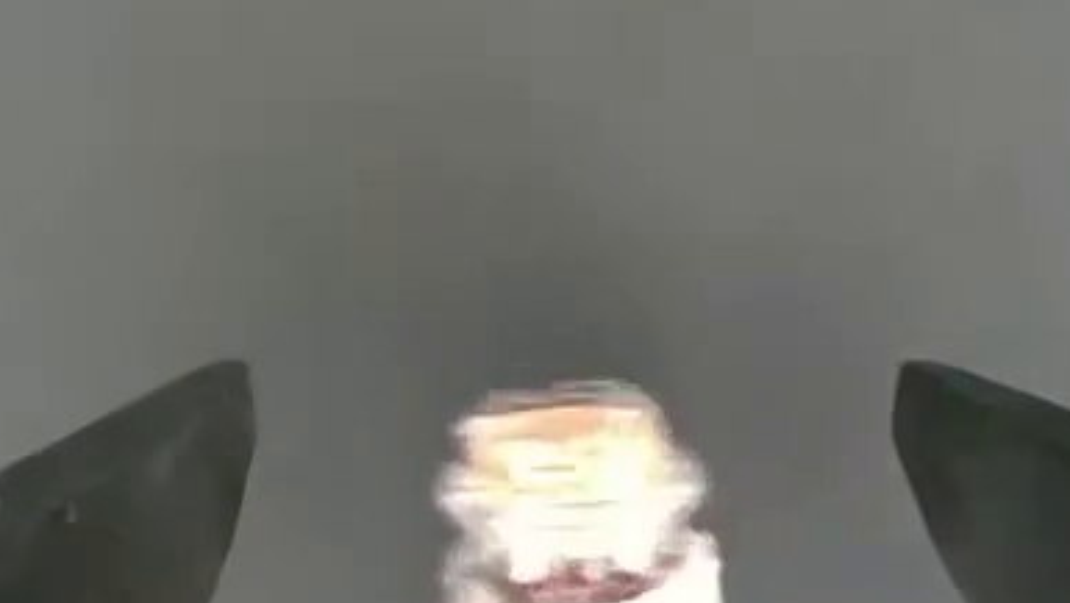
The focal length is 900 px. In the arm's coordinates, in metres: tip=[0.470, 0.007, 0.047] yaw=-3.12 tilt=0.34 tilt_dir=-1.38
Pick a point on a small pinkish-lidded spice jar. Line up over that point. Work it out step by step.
Small pinkish-lidded spice jar: at (576, 554)
Spot straight below the gripper: (575, 390)
Gap right in the image ≈ 0.001 m
Gap up in the image ≈ -0.018 m
Image right, in the arm's axes = (cos(yaw), sin(yaw)) = (cos(-3.12), sin(-3.12)) = (-1.000, -0.022)
Image up, in the arm's axes = (-sin(yaw), cos(yaw)) = (0.022, -1.000)
Move = gap right × image right + gap up × image up = 0.001 × (-1.000, -0.022) + (-0.018) × (0.022, -1.000) = (-0.001, 0.018) m
Goal = tip + move = (0.470, 0.007) + (-0.001, 0.018) = (0.469, 0.025) m
Length of the move = √((-0.001)² + 0.018²) = 0.018 m
Lined up before moving (within 0.02 m)? 0.018 < 0.02, so yes
